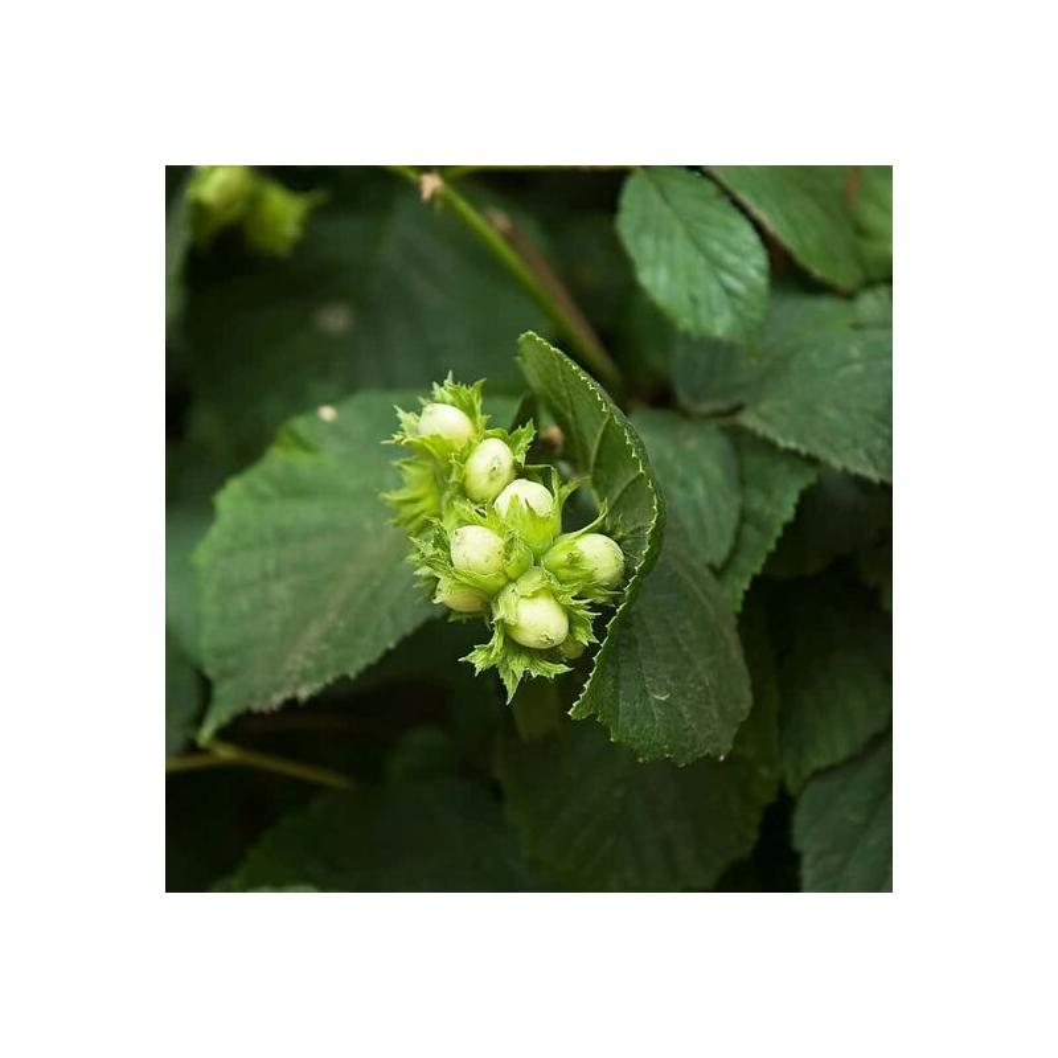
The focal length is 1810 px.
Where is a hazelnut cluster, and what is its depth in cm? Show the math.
Position in the image: (499, 537)
Edges: (425, 400), (568, 669)
Size in the image = sqrt((568 - 425)**2 + (669 - 400)**2) = 305 px
True size ~ 6.9 cm
Depth = focal length * true size / size in the image = 1810 * 6.9 / 305 = 40.9 cm
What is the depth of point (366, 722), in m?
0.68
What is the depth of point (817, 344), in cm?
53.1
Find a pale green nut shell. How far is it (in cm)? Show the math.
Position in the image: (529, 513)
Edges: (511, 483), (550, 545)
Size in the image = sqrt((550 - 511)**2 + (545 - 483)**2) = 73 px
True size ~ 1.7 cm
Depth = focal length * true size / size in the image = 1810 * 1.7 / 73 = 42.2 cm
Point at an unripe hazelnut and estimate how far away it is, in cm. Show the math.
Position in the image: (586, 560)
Edges: (545, 554), (623, 566)
Size in the image = sqrt((623 - 545)**2 + (566 - 554)**2) = 79 px
True size ~ 1.8 cm
Depth = focal length * true size / size in the image = 1810 * 1.8 / 79 = 41.2 cm
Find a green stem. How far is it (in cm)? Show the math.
Position in the image: (530, 282)
Edges: (409, 165), (623, 393)
Size in the image = sqrt((623 - 409)**2 + (393 - 165)**2) = 313 px
True size ~ 9.8 cm
Depth = focal length * true size / size in the image = 1810 * 9.8 / 313 = 56.7 cm
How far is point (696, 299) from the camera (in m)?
0.52
